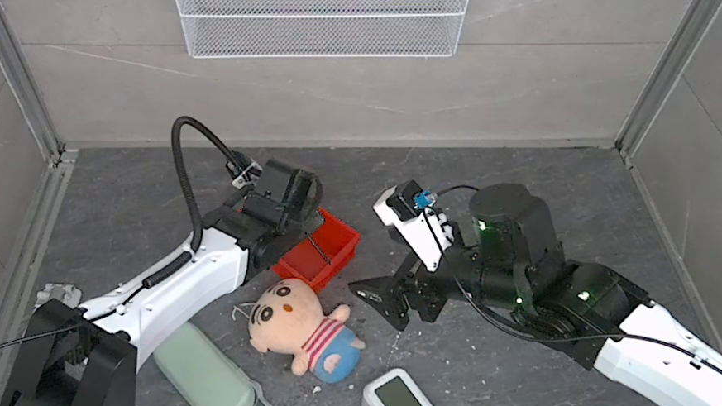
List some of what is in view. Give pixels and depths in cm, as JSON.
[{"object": "white wire mesh basket", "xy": [394, 8], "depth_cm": 90.4}]
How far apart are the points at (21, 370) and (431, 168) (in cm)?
87.9
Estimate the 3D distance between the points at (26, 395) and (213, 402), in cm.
42.5
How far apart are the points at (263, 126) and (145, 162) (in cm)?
25.0
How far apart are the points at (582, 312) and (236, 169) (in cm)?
46.4
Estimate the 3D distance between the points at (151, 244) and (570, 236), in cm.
75.9
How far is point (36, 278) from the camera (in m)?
1.044
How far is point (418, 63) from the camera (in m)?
1.113
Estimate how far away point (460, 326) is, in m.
0.978
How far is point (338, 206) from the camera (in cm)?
113.3
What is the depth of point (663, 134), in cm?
120.9
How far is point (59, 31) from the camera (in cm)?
107.1
